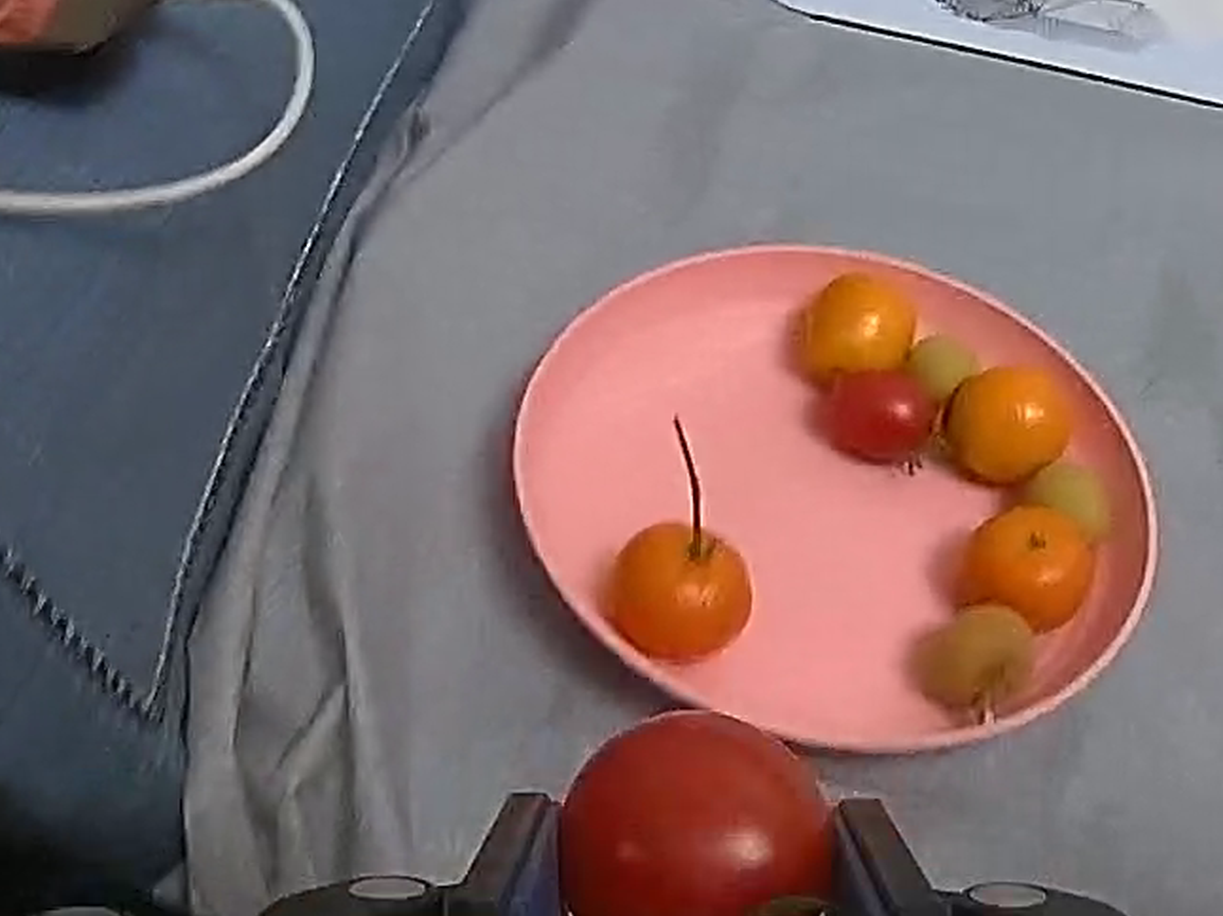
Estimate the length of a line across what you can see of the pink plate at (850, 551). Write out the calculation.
Real span ~ 19.9 cm
Edge pixels: (528, 385), (1142, 608)
Span in the image = sqrt((1142 - 528)**2 + (608 - 385)**2) = 653 px
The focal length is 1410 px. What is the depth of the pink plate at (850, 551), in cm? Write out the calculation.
Distance from the camera = focal length * real span / span in the image = 1410 * 19.9 / 653 = 43.0 cm
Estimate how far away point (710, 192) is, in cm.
53.4
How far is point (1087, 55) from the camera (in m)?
0.637
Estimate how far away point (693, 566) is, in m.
0.383
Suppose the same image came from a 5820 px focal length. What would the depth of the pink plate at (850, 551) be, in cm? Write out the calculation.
Distance from the camera = focal length * real span / span in the image = 5820 * 19.9 / 653 = 177.4 cm
